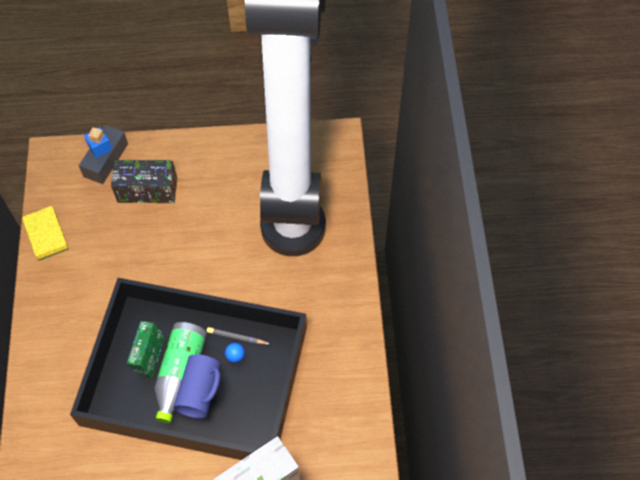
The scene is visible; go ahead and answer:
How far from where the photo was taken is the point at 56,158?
7.180ft

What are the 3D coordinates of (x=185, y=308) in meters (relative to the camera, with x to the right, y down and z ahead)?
(-0.285, 0.145, 2.003)

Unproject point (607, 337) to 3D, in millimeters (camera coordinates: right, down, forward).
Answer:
(827, 280, 2721)

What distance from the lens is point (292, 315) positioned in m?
1.915

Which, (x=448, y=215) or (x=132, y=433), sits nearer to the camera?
(x=448, y=215)

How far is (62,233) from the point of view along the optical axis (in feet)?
6.795

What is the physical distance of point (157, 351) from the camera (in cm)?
193.7

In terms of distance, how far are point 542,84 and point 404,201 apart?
1.127m

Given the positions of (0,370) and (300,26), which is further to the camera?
(0,370)

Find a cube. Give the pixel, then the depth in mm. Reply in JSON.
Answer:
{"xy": [98, 147], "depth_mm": 2104}

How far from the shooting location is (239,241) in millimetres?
2081

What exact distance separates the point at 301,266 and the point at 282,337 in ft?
0.560

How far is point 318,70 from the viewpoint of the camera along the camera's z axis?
3186 mm

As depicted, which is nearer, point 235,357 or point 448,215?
point 448,215

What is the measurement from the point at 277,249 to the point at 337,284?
15.0cm

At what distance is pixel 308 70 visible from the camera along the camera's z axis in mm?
1687

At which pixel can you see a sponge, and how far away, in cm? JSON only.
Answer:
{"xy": [45, 233], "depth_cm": 206.6}

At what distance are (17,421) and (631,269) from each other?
1.815 metres

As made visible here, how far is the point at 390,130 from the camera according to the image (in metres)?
3.068
